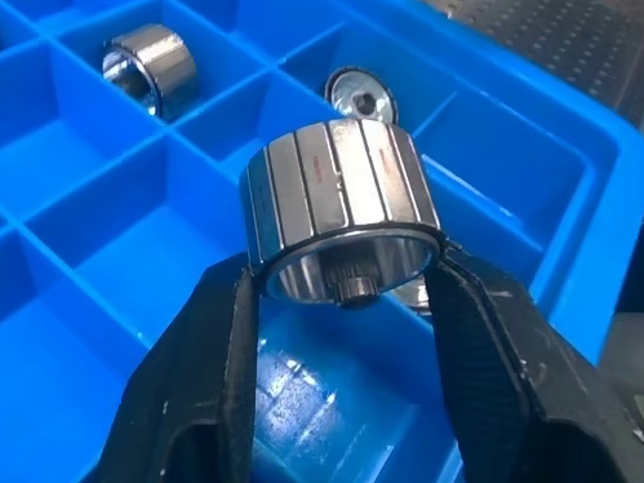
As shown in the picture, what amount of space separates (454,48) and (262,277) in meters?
0.14

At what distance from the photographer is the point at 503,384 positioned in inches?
2.75

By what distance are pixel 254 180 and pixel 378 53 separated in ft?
0.45

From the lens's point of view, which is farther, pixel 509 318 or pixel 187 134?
pixel 187 134

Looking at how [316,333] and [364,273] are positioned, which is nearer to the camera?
[364,273]

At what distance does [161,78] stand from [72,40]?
0.03 m

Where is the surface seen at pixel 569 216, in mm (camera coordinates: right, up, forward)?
(82, 8, 173)

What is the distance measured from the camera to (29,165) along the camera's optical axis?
16.9 centimetres

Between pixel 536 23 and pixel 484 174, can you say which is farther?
pixel 536 23

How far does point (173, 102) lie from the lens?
183mm

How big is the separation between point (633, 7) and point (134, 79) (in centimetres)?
41.8

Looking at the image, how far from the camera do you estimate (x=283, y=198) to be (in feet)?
0.30

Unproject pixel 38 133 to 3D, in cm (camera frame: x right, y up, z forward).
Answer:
(-10.4, 4.0, 17.7)

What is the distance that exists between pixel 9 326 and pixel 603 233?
0.17 metres

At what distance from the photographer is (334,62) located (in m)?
0.22

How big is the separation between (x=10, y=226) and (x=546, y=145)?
0.18 m

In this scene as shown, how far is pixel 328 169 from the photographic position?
0.299 feet

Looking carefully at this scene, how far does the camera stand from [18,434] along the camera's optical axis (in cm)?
12.4

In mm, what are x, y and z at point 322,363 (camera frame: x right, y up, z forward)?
(0, -38, 161)

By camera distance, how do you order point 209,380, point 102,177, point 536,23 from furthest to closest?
point 536,23 → point 102,177 → point 209,380

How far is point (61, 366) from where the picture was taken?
0.14 metres

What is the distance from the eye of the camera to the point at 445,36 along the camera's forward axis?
197 mm

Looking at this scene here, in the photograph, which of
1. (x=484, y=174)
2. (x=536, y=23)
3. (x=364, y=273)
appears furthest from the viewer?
(x=536, y=23)
